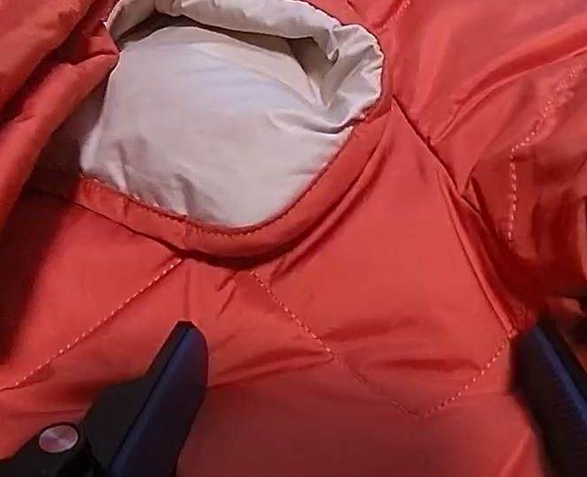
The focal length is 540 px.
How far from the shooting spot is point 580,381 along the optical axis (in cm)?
8.5

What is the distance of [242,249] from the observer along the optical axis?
130mm

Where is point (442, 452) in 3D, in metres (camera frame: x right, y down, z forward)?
(0.027, 0.041, 0.095)

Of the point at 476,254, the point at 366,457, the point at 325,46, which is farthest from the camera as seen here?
the point at 325,46

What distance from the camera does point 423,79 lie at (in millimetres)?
149

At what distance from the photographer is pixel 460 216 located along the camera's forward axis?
13.0cm

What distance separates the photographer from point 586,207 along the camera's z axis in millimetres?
94

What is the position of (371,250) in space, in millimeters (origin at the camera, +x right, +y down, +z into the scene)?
(18, 3, 128)

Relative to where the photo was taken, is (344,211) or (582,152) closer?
(582,152)

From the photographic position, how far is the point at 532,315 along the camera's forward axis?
11.4cm

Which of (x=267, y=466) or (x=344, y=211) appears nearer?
(x=267, y=466)

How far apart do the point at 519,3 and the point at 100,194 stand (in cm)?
14.5

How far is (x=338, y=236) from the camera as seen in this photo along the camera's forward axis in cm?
13.1

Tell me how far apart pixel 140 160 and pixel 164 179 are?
0.011 m

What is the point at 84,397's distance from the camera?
0.115 m

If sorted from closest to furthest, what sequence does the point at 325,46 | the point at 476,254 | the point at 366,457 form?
the point at 366,457 < the point at 476,254 < the point at 325,46

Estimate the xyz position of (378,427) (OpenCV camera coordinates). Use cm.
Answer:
(1.6, 3.7, 10.1)

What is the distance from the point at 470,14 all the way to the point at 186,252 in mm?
113

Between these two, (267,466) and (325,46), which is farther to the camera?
(325,46)

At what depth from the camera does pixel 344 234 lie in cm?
13.1

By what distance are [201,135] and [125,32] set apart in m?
0.062

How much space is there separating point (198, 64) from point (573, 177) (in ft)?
0.351

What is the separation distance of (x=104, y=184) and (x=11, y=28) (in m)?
0.054
